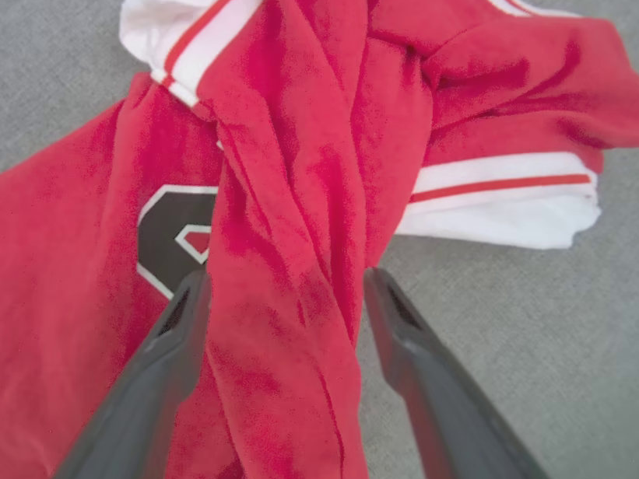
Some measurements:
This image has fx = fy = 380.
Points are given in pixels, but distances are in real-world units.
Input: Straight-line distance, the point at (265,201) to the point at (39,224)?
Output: roughly 94 mm
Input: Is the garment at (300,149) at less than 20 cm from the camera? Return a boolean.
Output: True
